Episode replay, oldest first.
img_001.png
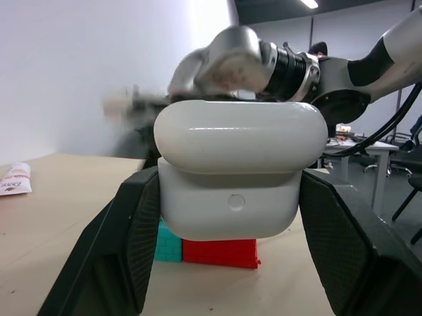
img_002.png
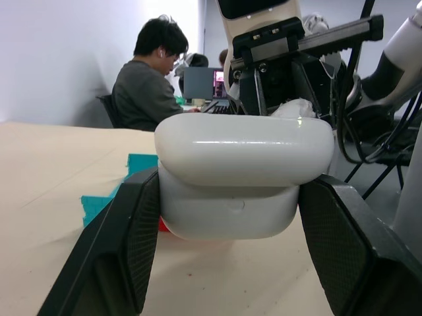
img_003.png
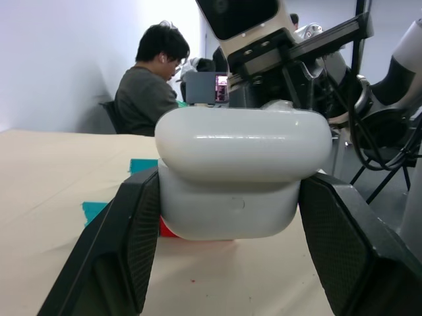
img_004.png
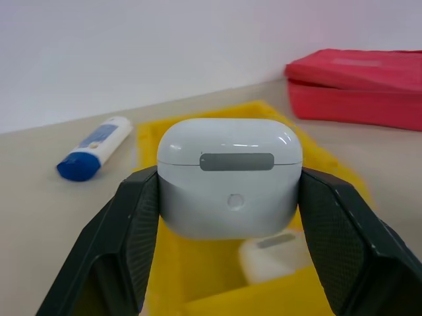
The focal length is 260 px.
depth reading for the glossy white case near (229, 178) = 3.4 in
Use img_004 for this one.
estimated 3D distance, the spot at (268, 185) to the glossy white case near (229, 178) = 0.5 in
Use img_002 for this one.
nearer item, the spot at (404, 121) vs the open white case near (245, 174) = the open white case near (245, 174)
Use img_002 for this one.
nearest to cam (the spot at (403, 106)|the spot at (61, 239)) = the spot at (61, 239)
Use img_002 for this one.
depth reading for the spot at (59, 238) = 10.3 in
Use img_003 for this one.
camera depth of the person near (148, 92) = 38.1 in
